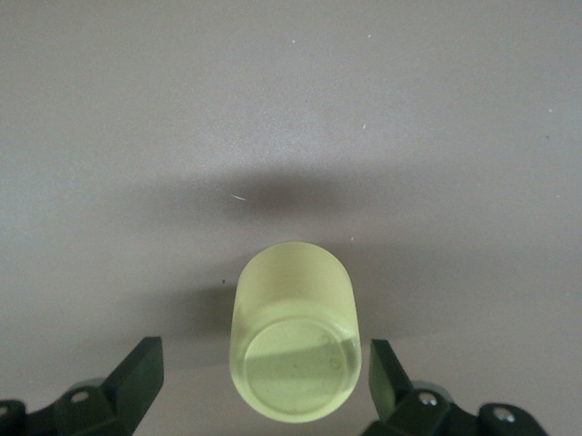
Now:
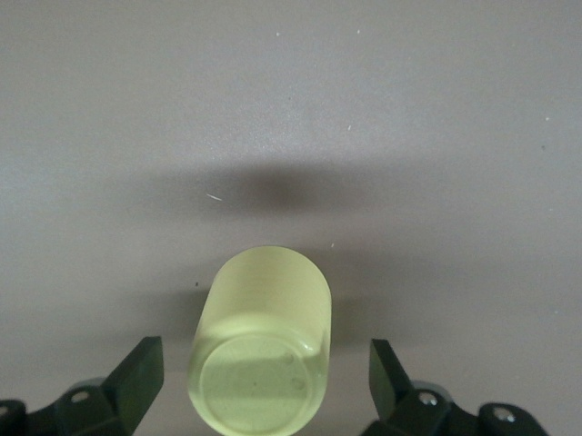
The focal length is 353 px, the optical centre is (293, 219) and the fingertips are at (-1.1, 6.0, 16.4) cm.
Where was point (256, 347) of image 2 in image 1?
[295, 331]
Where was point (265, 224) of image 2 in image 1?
[288, 222]
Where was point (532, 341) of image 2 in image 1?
[540, 331]
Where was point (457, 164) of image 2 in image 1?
[467, 157]
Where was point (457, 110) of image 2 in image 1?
[465, 105]
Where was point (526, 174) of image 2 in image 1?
[533, 164]
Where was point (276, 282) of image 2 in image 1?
[307, 273]
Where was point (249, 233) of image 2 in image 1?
[273, 231]
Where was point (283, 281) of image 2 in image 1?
[312, 272]
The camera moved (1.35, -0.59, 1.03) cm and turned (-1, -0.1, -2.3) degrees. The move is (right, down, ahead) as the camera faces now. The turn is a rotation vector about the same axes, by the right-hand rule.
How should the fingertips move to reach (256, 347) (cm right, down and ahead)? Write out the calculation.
Match in image 1: (295, 331)
Lens distortion: small
Corrected for the turn = (295, 331) rotated by (1, 0.1, 2.3) degrees = (291, 324)
Shift in x = 291 - 256 = 35 px
Pixels from centre = 291 - 293 = -2 px
Depth = (focal length × move right - pixels from centre × move ahead) / shift = (353 × 1.35 - (-2) × 1.03) / 35 = (476.55 - (-2.06)) / 35 = 478.61 / 35 = 13.7 cm
Right of the camera = (x - centre x) × depth / focal length = (256 - 293) × 13.7 / 353 = -1.4 cm
Down from the camera = (y - centre y) × depth / focal length = (347 - 219) × 13.7 / 353 = 5.0 cm
From the fingertips = (right, down, depth) - fingertips = (-1.4, 5.0, 13.7) - (-1.1, 6.0, 16.4) = (-0.3, -1.0, -2.7) cm
If I closed now, would that point be between the fingertips? maybe
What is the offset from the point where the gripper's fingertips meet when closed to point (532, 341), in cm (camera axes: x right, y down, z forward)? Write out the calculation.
Match in image 1: (540, 331)
Lens distortion: small
Corrected for the turn = (540, 331) rotated by (1, 0.1, 2.3) degrees = (535, 334)
Shift in y = 334 - 341 = -7 px, too small to triangulate
Estimated depth ≈ 22.3 cm
Right of the camera ≈ 15.3 cm
Down from the camera ≈ 7.8 cm
From the fingertips = (right, down, depth) - fingertips = (15.3, 7.8, 22.3) - (-1.1, 6.0, 16.4) = (16.4, 1.8, 5.9) cm
If I closed now, would that point be between the fingertips? no
